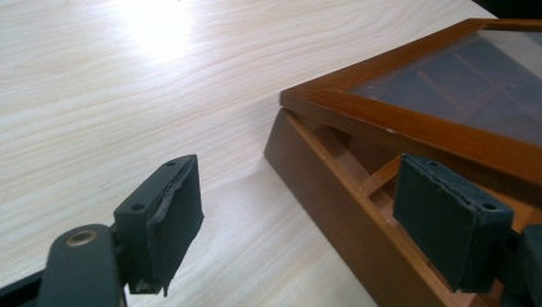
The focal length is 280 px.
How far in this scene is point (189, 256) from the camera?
162mm

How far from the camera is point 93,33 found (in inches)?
9.41

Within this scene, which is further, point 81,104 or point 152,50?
point 152,50

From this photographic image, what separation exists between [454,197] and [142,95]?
0.214 meters

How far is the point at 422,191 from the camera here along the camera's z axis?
0.081 metres

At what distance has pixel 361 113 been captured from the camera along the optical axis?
5.57 inches

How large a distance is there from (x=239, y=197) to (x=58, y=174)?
113mm

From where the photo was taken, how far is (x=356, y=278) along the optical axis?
17.6 centimetres

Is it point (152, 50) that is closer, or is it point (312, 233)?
point (312, 233)

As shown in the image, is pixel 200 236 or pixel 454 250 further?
pixel 200 236

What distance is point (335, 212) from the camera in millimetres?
169

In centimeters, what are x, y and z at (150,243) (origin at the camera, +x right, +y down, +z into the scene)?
(-2.7, 2.0, 6.1)

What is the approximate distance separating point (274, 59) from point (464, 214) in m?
0.237

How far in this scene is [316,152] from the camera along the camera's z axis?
0.165 m

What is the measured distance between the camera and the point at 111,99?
0.680ft

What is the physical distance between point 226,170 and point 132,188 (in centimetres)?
6.2

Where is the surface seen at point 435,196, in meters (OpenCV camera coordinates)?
(0.045, 0.012, 0.076)
